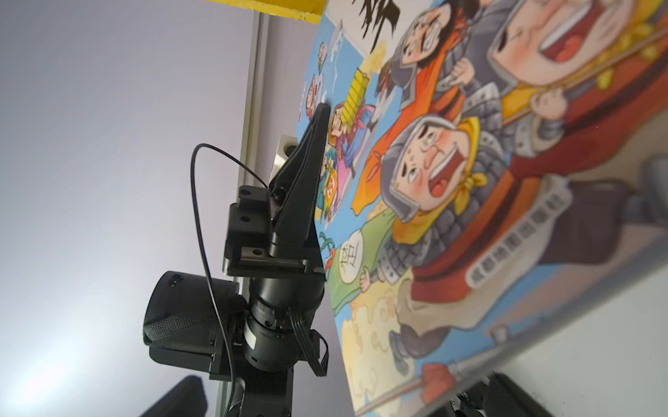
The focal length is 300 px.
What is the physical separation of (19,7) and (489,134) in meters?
0.870

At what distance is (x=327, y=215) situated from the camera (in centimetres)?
15.4

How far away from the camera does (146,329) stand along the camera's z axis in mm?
228

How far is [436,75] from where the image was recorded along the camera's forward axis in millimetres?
96

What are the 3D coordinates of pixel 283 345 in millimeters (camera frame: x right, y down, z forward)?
(-42, 105, 240)

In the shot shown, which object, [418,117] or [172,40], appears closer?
[418,117]

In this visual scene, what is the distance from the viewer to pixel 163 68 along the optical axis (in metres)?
0.606

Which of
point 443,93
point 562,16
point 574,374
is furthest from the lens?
point 574,374

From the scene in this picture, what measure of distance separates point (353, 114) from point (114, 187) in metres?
0.626

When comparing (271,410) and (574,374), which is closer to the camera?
(271,410)

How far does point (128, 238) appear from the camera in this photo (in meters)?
0.594

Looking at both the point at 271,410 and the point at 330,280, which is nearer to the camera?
the point at 330,280

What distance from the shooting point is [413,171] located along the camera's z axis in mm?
96

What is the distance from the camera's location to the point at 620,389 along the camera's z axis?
0.818 feet

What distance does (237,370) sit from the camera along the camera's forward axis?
24.9cm

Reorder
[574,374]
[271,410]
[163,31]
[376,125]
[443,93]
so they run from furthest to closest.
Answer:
[163,31] > [574,374] > [271,410] > [376,125] > [443,93]

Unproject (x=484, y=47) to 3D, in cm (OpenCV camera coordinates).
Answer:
(4.0, -3.9, 8.0)

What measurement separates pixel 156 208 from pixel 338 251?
1.929 feet

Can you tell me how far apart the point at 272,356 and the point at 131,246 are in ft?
1.629

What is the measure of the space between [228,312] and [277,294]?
52 mm

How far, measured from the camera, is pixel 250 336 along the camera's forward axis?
24.0cm

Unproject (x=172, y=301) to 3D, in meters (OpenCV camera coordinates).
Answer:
(-0.126, 0.068, 0.231)

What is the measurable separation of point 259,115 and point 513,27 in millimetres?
594
